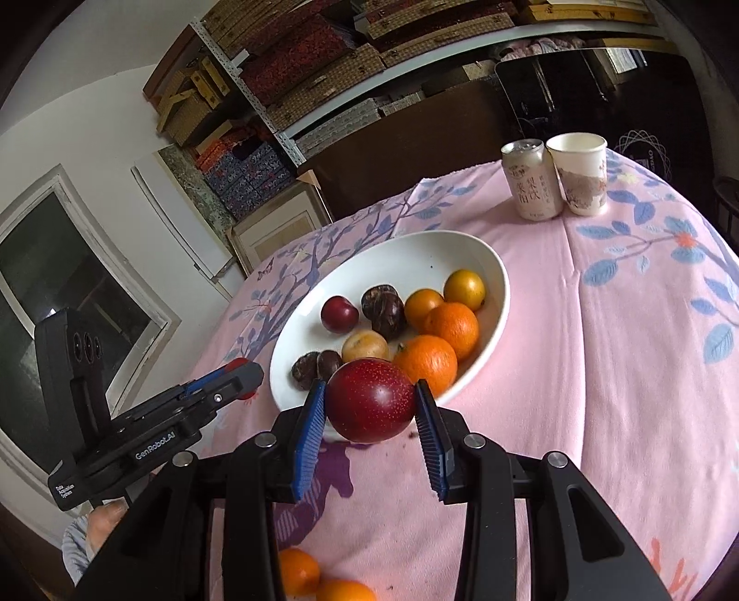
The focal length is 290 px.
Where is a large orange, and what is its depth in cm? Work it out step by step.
Position in the image: (424, 358)
Endpoints: (409, 340), (451, 384)
Size in the image = √((451 - 409)² + (384 - 340)²) = 61 px
Real size ≈ 3.8 cm
Distance from the camera = focal length · real size / size in the image = 290 · 3.8 / 61 = 18.1 cm
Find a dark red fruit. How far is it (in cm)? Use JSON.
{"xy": [370, 403], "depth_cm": 10.5}
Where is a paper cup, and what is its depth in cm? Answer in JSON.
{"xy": [578, 155], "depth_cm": 19.3}
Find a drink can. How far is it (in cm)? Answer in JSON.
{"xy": [527, 159], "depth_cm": 23.9}
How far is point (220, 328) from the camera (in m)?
0.56
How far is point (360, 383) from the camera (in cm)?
11.0
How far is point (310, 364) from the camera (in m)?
0.27
